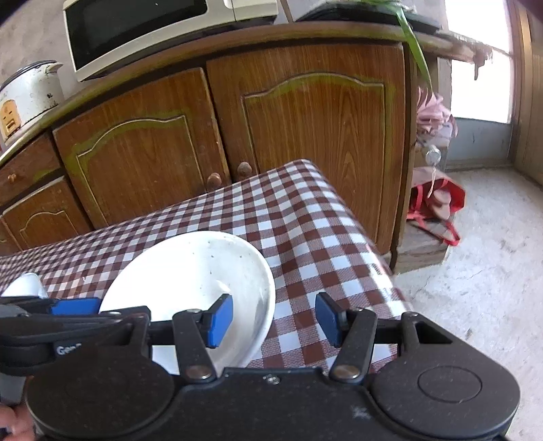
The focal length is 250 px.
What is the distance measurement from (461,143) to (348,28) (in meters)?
1.308

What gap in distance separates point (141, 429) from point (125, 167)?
1.691 feet

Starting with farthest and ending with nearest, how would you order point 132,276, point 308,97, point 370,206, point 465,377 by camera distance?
point 370,206 → point 308,97 → point 132,276 → point 465,377

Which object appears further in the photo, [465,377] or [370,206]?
[370,206]

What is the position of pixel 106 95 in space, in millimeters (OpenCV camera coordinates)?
(-308, -263, 338)

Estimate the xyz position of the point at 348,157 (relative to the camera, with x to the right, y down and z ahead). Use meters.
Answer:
(0.150, -0.159, 0.471)

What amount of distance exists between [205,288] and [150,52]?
0.499m

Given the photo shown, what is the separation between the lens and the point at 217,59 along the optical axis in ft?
1.103

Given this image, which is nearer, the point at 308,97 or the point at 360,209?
the point at 308,97

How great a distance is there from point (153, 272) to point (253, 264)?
0.322 ft

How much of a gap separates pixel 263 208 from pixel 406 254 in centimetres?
56.6

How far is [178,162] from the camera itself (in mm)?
445

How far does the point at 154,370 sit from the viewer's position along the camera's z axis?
0.173 ft

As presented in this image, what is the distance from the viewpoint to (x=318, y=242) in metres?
0.250

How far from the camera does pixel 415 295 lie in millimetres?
671

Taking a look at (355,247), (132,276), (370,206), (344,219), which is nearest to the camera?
(132,276)

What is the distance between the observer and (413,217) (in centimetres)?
73.8

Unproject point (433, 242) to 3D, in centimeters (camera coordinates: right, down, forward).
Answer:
(50.9, 1.7, 68.3)

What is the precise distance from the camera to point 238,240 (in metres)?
0.208

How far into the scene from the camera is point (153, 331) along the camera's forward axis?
84 millimetres

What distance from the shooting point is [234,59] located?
1.116 ft

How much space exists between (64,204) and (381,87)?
758mm

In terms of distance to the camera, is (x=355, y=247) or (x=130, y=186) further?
(x=130, y=186)
